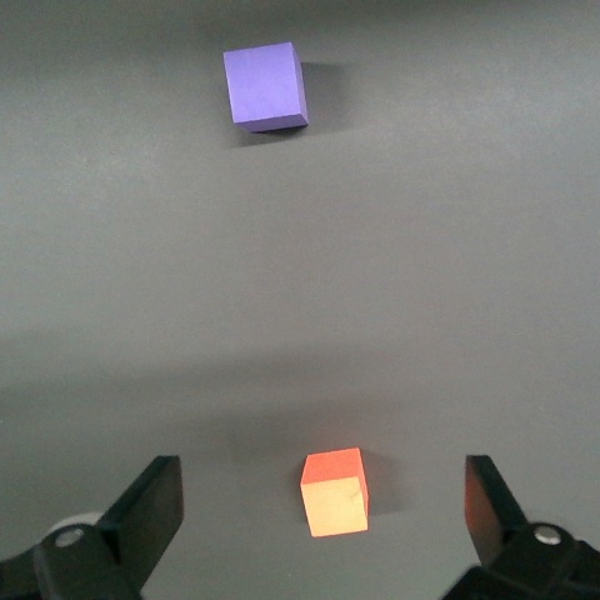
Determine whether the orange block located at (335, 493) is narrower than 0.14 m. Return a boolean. true
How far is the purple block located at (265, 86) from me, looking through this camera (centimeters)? 42.1 cm
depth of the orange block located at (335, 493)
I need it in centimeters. 49.4 cm
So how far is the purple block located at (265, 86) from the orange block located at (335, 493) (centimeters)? 39.5 cm
